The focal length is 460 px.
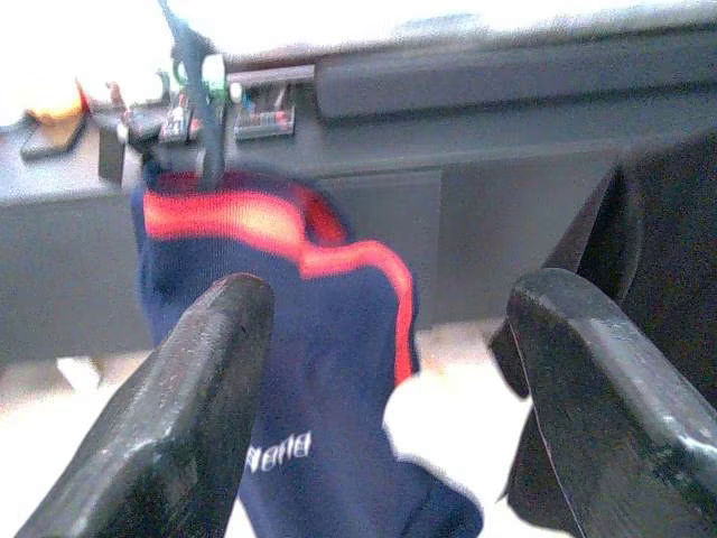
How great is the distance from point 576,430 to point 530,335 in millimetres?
21

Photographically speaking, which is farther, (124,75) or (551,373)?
(124,75)

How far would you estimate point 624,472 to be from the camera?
0.061 metres

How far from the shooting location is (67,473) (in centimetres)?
5.4

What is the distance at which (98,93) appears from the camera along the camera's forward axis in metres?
0.834

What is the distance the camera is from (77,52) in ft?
2.823

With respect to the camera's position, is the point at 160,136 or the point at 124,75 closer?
the point at 160,136

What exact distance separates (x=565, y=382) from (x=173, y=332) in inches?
2.52

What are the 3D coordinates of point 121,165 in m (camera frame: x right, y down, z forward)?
(-0.324, -0.136, 0.615)

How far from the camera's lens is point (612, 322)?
0.071 m

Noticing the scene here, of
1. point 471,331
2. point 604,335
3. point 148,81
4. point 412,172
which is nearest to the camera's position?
point 604,335

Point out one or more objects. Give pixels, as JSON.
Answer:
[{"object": "dark hook", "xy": [202, 101]}]

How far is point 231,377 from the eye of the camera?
2.67 inches

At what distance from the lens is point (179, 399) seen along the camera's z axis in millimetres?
59

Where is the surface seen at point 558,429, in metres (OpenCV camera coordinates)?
(0.034, 0.028, 0.078)

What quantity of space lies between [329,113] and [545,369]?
2.278ft

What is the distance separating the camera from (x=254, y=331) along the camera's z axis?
0.275ft

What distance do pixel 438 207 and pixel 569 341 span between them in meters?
0.573
